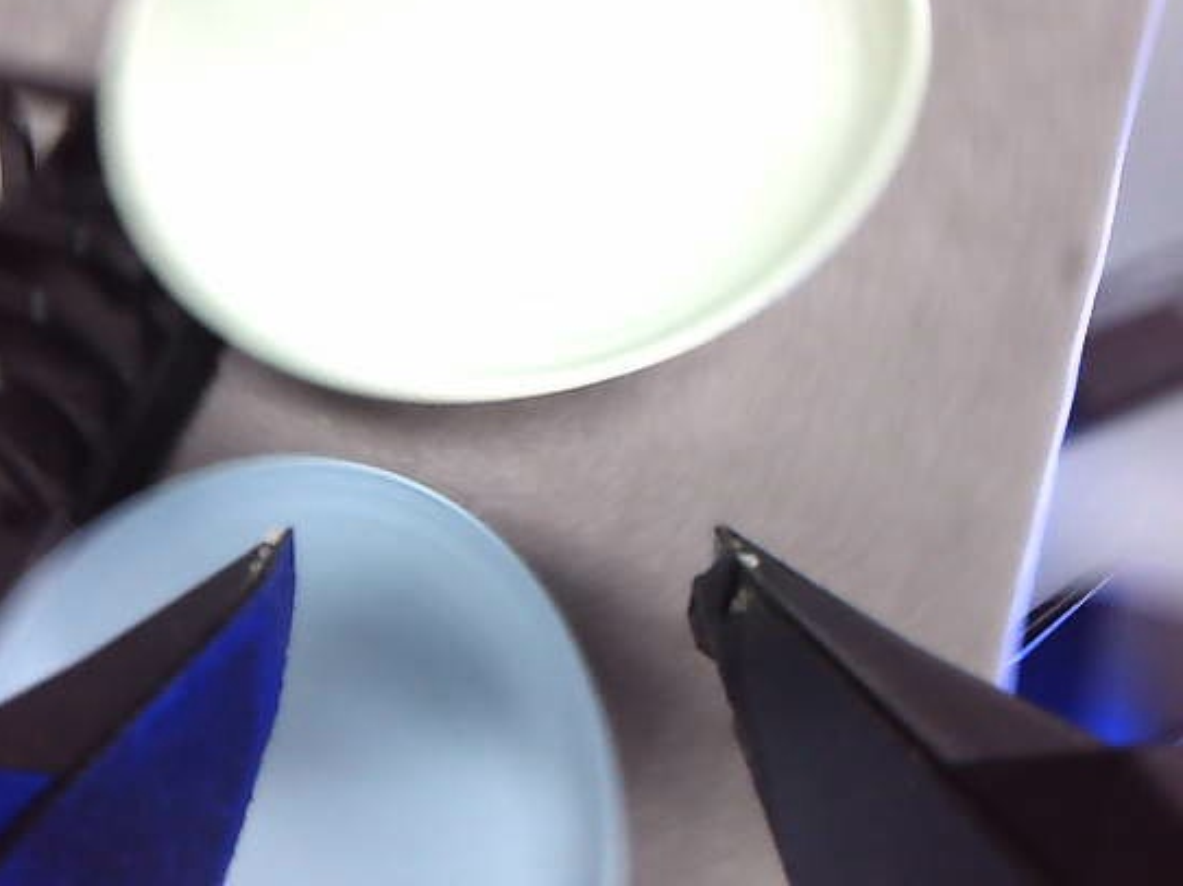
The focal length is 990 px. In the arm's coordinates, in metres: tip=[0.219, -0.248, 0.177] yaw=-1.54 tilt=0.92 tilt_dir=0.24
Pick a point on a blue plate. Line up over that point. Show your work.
Blue plate: pixel (354, 710)
Where the gripper would land: (679, 790)
Gap right in the image ≈ -0.092 m
Gap up in the image ≈ 0.025 m
Image right, in the arm's axes = (cos(yaw), sin(yaw)) = (cos(-1.54), sin(-1.54)) = (0.031, -1.000)
Image up, in the arm's axes = (-sin(yaw), cos(yaw)) = (1.000, 0.031)
Move = gap right × image right + gap up × image up = -0.092 × (0.031, -1.000) + 0.025 × (1.000, 0.031) = (0.022, 0.093) m
Goal = tip + move = (0.219, -0.248) + (0.022, 0.093) = (0.241, -0.155) m
Distance to move = √(0.022² + 0.093²) = 0.096 m
Lined up to begin with (within 0.02 m)? 0.096 ≥ 0.02, so no
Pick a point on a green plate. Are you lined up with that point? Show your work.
Green plate: pixel (509, 101)
Where the gripper would land: (679, 790)
Gap right in the image ≈ -0.025 m
Gap up in the image ≈ 0.191 m
Image right, in the arm's axes = (cos(yaw), sin(yaw)) = (cos(-1.54), sin(-1.54)) = (0.031, -1.000)
Image up, in the arm's axes = (-sin(yaw), cos(yaw)) = (1.000, 0.031)
Move = gap right × image right + gap up × image up = -0.025 × (0.031, -1.000) + 0.191 × (1.000, 0.031) = (0.190, 0.031) m
Goal = tip + move = (0.219, -0.248) + (0.190, 0.031) = (0.409, -0.217) m
Distance to move = √(0.190² + 0.031²) = 0.193 m
Lined up (within 0.02 m)? 0.193 ≥ 0.02, so no
